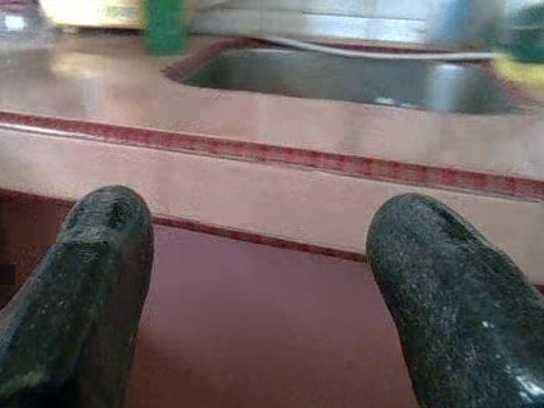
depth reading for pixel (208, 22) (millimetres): 903
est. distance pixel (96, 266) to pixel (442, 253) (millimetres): 52
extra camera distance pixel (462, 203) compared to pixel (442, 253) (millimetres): 288
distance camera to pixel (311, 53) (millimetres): 809
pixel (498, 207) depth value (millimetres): 367
